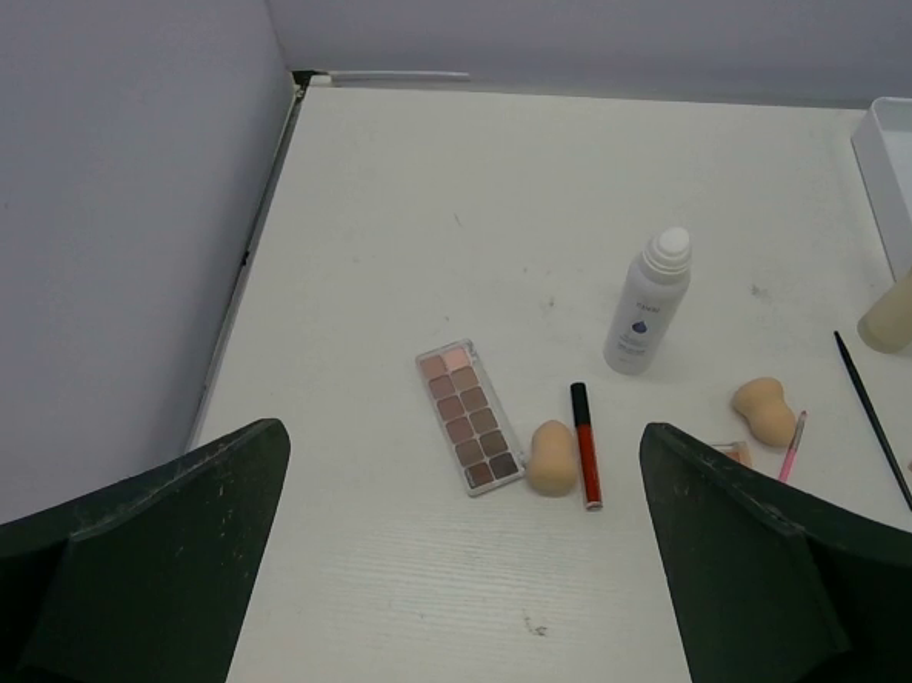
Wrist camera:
- Is the long eyeshadow palette seen at (x=486, y=453) the wrong answer to 'which is more to the right in this image, the long eyeshadow palette seen at (x=486, y=453) or the white bottle seen at (x=657, y=277)?'
- Yes.
- In a pixel editor, which arrow, right or left, would you hold to drag a marker placed on the white bottle seen at (x=657, y=277) over to the long eyeshadow palette seen at (x=486, y=453)?
- Left.
